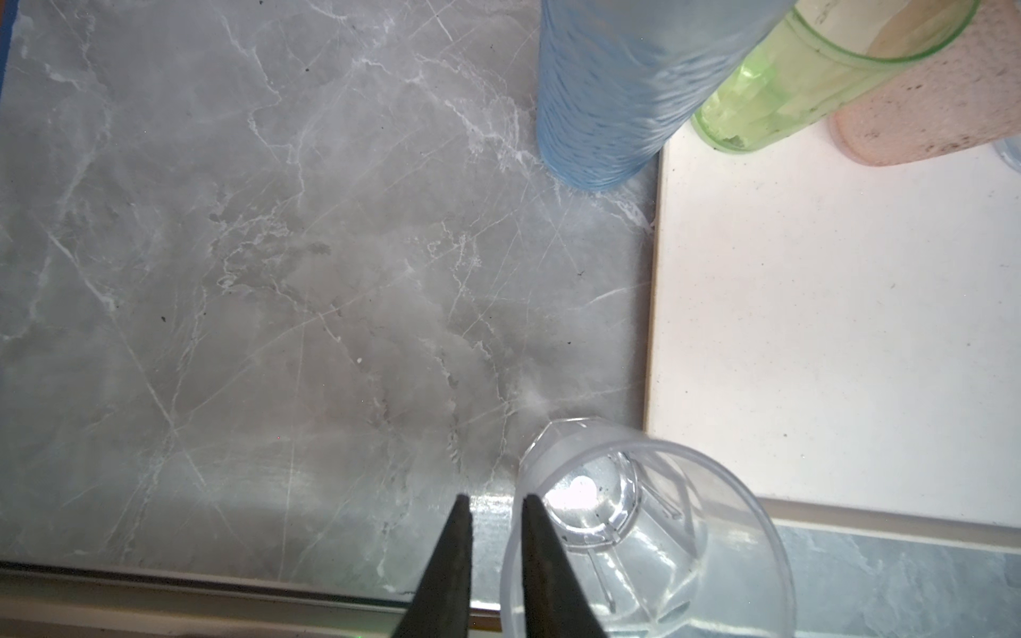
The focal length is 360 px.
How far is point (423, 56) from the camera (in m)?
0.214
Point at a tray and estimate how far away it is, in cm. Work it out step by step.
Position in the image: (828, 331)
Edge pixels: (830, 506), (851, 162)
Apparent size = √((851 - 830)² + (506 - 162)²) = 345 px
Actual size ≈ 17.5 cm
Depth = focal length × actual size / apparent size = 360 × 17.5 / 345 = 18.3 cm
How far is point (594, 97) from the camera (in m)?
0.128
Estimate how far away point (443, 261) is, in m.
0.202
